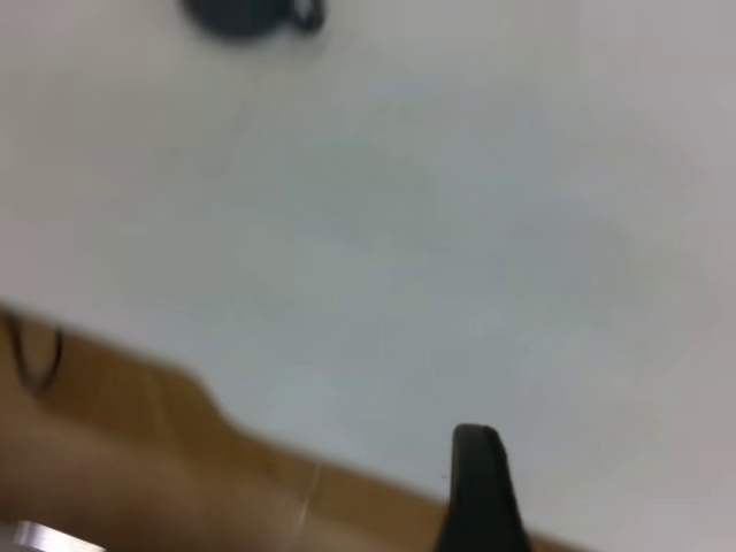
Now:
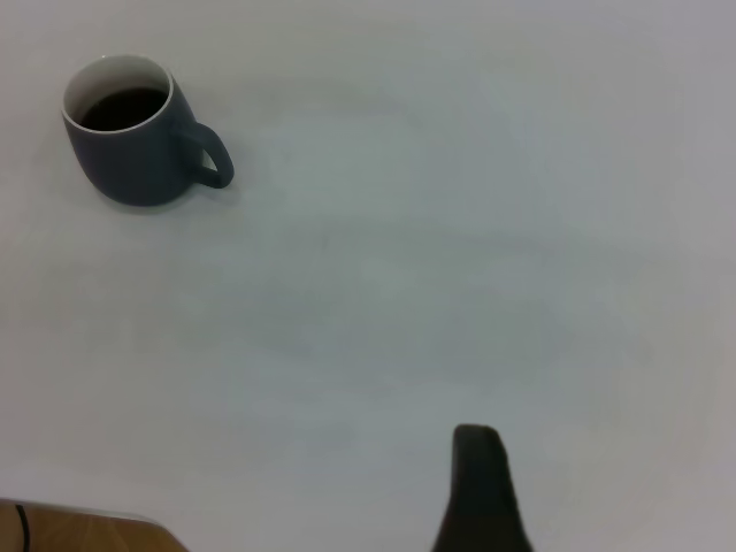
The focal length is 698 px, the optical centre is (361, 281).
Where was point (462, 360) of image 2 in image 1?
[523, 286]
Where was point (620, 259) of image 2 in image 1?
[712, 212]
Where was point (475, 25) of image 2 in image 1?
out of view
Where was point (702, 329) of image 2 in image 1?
out of view
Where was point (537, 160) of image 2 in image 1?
[648, 88]
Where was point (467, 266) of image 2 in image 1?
[548, 190]
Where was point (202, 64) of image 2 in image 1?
out of view
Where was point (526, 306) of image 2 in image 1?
[600, 243]
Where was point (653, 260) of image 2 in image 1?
out of view
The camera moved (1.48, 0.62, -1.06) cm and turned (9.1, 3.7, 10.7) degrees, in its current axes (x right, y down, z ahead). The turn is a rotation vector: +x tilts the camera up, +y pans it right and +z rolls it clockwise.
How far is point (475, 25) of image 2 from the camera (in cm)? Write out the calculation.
Same point in image 1: out of view, so can't triangulate
Depth by eye ≈ 67.4 cm
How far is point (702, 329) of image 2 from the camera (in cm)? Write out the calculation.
Same point in image 1: out of view, so can't triangulate
Depth by eye ≈ 51.4 cm
